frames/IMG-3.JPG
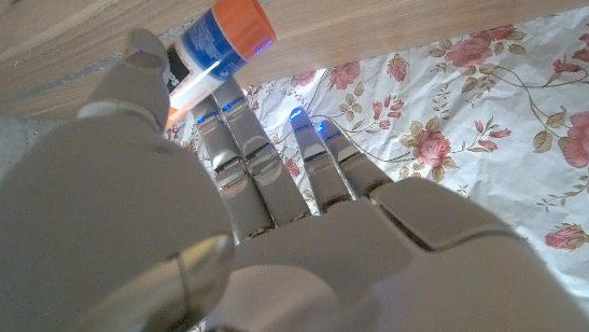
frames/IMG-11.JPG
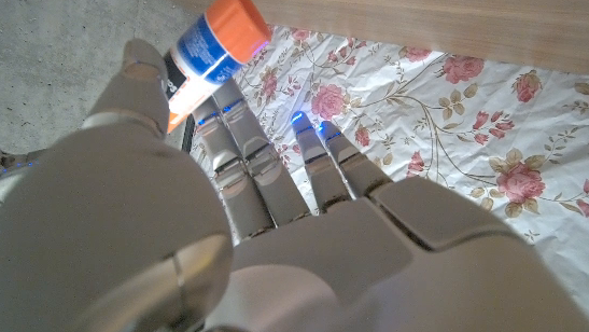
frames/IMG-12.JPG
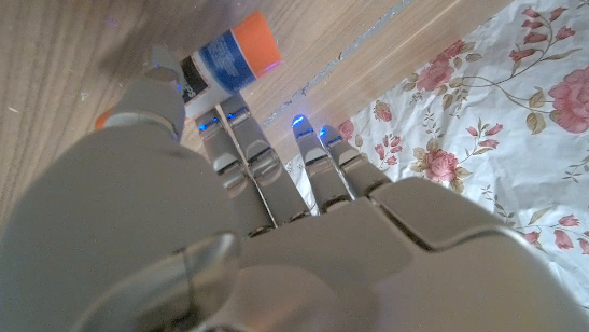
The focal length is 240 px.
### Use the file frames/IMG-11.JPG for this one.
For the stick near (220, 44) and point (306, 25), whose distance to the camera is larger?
point (306, 25)

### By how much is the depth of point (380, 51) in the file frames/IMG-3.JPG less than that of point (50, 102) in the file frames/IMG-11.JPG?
181 mm

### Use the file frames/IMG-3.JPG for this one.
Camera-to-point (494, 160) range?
about 374 mm

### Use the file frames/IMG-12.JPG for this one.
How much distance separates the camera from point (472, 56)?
about 418 mm

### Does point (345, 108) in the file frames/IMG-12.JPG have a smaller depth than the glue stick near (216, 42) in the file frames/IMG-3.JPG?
nope

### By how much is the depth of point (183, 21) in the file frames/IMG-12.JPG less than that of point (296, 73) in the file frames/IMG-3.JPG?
363 mm

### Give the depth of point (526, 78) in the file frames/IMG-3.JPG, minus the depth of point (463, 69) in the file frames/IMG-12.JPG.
-64 mm

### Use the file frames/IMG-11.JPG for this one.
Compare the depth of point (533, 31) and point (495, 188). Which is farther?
point (495, 188)

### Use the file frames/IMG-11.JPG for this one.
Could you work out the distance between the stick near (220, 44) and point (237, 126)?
about 38 mm

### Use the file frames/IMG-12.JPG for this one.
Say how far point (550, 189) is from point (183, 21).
about 506 mm

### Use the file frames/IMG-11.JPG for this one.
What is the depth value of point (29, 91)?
about 573 mm

